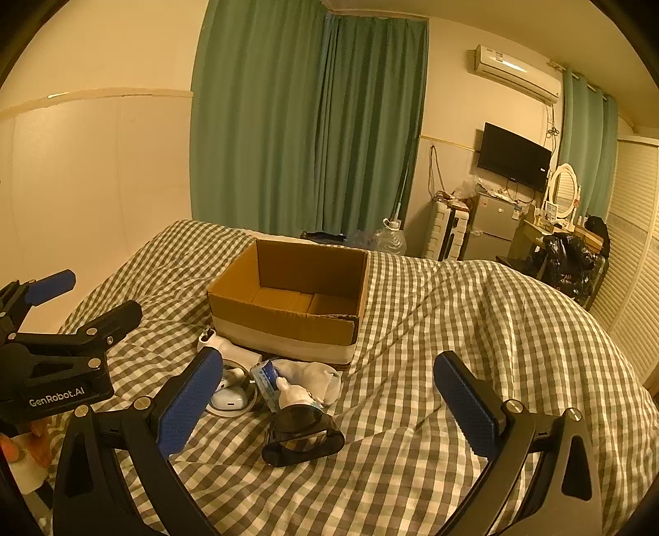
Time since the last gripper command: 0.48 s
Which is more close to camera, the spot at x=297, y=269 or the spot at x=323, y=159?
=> spot at x=297, y=269
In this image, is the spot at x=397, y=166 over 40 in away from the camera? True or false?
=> true
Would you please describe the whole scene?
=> This is a bedroom with a checked cover spread over a bed, where a cardboard box and a few small items are lying. Black gripper parts with blue pads reach in from the edges of the view. Behind the bed there are green curtains, a wall-mounted air conditioner, a dark screen and an oval mirror.
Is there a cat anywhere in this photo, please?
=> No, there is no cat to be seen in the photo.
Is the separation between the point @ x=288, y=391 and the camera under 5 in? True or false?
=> false
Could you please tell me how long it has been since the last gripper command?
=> It has been 0.48 s.
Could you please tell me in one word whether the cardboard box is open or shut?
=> Open.
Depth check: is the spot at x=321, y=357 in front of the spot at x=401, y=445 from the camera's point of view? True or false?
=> false
